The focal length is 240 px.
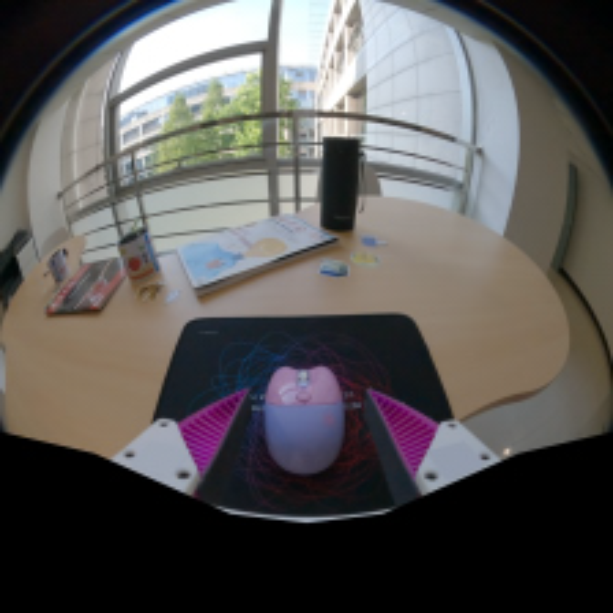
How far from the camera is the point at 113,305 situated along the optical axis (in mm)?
318

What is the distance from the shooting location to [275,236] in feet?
1.510

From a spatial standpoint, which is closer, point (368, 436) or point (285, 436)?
point (285, 436)

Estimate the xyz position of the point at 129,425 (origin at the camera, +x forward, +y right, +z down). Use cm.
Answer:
(17.2, -18.5, 12.6)

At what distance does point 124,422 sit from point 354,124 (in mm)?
1736

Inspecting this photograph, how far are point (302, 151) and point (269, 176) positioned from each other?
286mm

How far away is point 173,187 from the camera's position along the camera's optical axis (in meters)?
1.450

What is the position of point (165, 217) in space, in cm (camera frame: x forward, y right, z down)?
(159.0, -114.0, -71.1)

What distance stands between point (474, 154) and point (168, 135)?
7.512 ft

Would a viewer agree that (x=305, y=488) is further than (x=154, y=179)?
No

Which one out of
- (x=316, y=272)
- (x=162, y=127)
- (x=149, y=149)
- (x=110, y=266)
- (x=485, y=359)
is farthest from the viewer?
(x=149, y=149)

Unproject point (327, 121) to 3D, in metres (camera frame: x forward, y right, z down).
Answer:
(1.190, 0.128, -1.177)

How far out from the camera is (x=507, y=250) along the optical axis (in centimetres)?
52.4

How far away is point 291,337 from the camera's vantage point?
27.4 centimetres

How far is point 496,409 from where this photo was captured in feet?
0.644

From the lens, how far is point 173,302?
0.324 metres

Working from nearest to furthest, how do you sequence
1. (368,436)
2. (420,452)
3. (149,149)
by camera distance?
(420,452)
(368,436)
(149,149)

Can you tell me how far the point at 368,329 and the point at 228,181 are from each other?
162.9cm

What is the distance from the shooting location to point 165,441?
78 millimetres

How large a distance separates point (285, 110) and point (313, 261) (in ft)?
4.494

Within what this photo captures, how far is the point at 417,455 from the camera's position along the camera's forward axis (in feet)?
0.254

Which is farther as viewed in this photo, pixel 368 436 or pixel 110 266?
pixel 110 266

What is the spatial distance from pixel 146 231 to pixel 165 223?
5.349 feet
